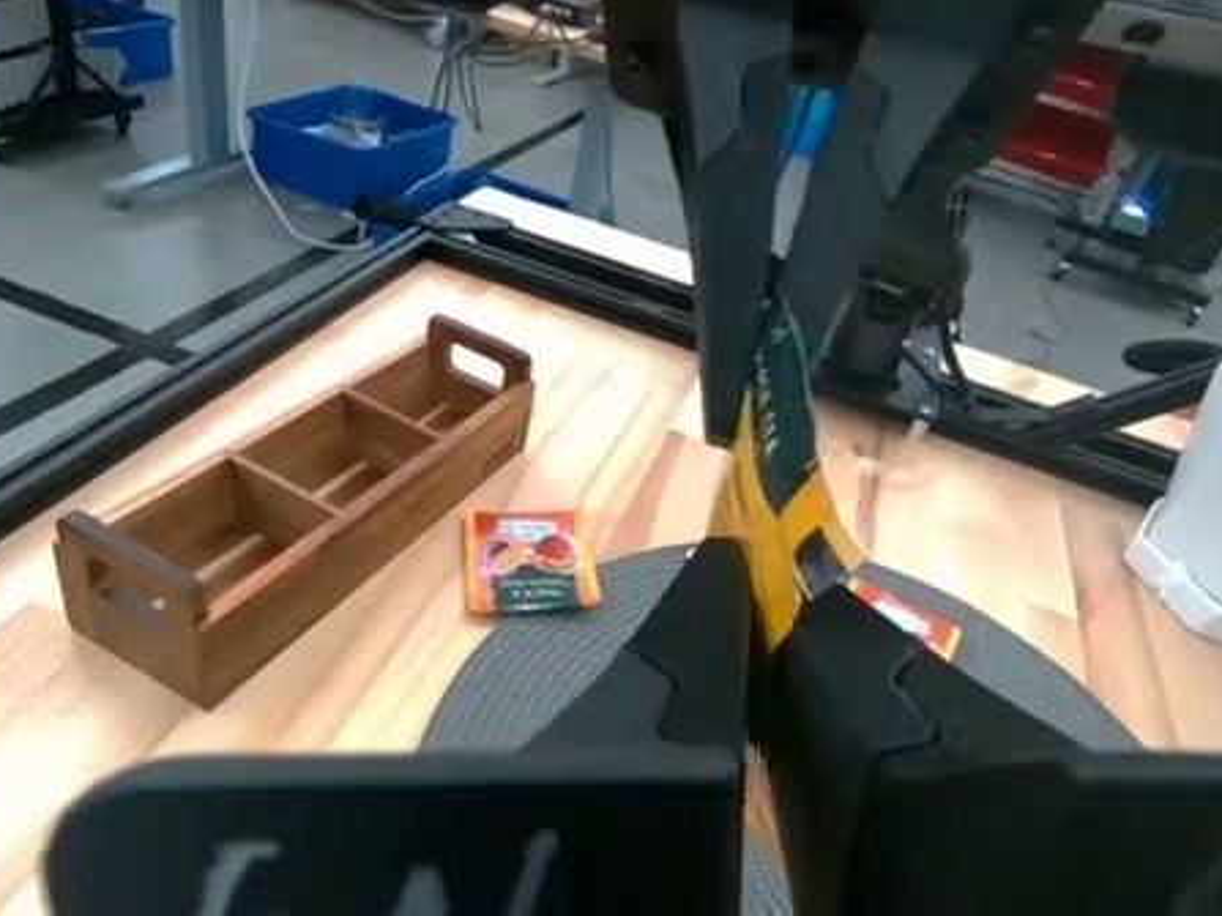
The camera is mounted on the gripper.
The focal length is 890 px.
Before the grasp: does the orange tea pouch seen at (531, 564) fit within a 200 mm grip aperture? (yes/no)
yes

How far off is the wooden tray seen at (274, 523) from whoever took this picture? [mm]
around 415 mm

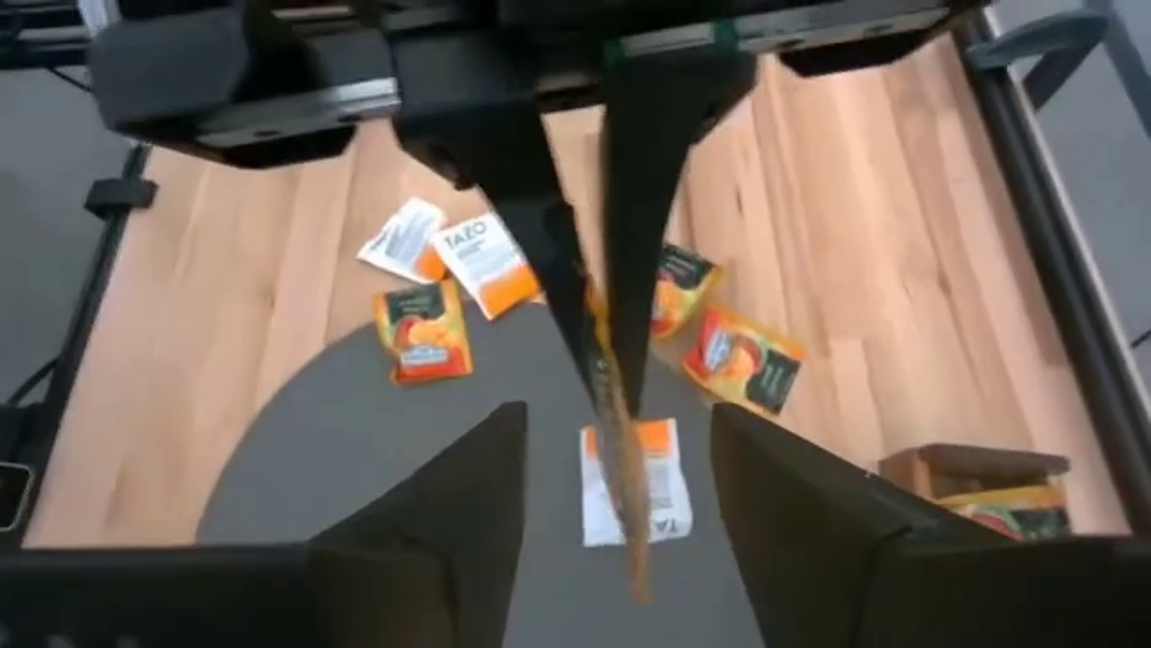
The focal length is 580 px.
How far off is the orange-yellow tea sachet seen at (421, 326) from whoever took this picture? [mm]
around 427 mm

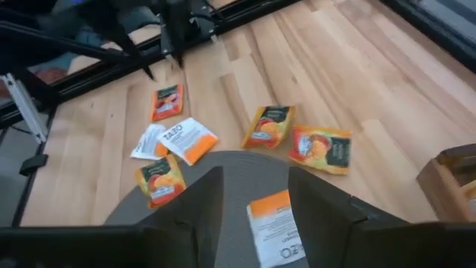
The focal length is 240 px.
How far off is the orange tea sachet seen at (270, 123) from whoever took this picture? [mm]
around 349 mm

